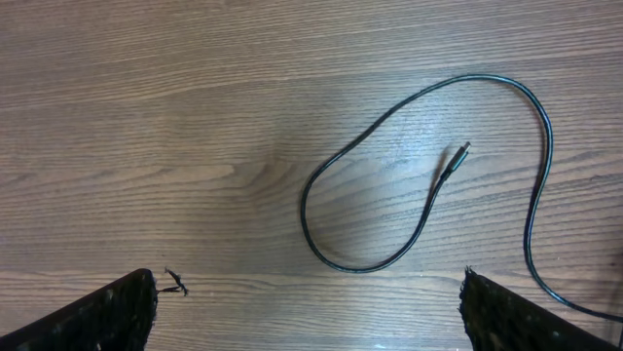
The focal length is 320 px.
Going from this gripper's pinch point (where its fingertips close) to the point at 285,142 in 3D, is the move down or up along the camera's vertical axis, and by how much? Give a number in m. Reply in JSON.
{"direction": "up", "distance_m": 0.069}

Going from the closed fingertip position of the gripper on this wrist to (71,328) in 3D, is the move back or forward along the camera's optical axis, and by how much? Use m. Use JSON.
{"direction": "back", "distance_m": 0.032}

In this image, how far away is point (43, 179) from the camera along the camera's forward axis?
380mm

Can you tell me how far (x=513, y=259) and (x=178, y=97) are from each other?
0.40 metres

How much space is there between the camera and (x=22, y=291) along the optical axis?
0.39 meters

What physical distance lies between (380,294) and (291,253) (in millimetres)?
105

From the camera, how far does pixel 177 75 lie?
1.163 feet

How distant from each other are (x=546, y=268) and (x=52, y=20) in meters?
0.61

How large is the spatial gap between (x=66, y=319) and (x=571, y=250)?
402 mm

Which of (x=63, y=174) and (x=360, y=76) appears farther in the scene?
(x=63, y=174)

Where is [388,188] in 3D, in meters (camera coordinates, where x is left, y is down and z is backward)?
(-0.080, 0.013, -0.333)

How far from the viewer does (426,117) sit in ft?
1.07

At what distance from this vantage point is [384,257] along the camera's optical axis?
336 mm

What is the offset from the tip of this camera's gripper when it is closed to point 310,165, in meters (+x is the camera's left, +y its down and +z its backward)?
(0.002, -0.045, -0.246)

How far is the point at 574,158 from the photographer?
311mm

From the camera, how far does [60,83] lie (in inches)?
14.65

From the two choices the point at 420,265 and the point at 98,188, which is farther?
the point at 98,188

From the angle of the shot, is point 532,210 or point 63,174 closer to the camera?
point 532,210

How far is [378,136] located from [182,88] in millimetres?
223

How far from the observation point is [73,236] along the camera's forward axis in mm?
379

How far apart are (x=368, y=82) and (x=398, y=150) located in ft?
0.26

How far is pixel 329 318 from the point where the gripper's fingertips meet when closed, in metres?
0.28

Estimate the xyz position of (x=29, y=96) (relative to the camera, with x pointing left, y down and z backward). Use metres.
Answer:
(0.341, -0.096, -0.378)

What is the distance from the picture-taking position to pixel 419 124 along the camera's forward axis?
12.86 inches

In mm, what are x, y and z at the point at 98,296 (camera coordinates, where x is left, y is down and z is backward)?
(49, 28, -72)
